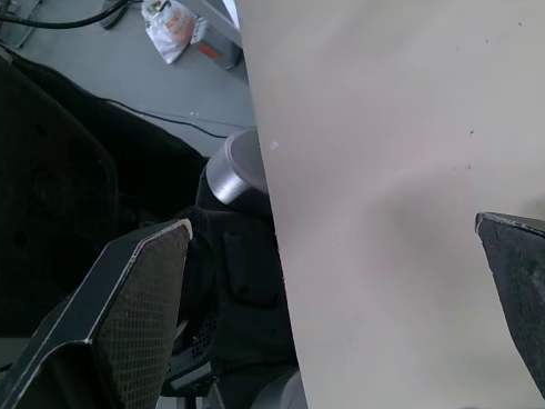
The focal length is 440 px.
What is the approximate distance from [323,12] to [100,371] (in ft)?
0.608

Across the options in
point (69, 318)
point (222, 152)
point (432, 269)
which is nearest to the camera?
point (69, 318)

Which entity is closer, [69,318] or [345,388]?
[69,318]

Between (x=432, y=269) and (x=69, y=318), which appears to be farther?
(x=432, y=269)

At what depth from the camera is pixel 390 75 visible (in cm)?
16.0

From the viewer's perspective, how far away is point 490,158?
4.81 inches

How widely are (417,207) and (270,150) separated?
8.2cm

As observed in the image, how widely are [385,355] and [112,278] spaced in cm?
8.4

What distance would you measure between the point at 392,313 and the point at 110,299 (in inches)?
3.40

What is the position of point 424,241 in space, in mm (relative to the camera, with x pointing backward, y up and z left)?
(-127, -11, -46)

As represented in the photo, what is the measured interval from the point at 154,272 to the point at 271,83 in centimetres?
14.8

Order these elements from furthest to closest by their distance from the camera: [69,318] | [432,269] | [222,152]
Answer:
[222,152]
[432,269]
[69,318]

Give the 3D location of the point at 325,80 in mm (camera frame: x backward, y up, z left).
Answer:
(-184, 53, -23)

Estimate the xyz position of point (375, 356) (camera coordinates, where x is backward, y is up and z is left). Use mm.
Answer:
(-125, -45, -31)

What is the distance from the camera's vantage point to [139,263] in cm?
7.6

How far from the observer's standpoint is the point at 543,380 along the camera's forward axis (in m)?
0.071

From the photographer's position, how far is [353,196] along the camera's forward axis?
6.05 inches

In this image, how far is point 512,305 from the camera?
8.3 cm

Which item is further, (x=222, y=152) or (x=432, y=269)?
(x=222, y=152)

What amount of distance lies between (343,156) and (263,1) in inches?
4.96

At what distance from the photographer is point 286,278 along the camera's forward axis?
0.536 ft

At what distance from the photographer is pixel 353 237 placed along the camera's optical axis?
5.81 inches

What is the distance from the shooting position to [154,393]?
7.8 cm
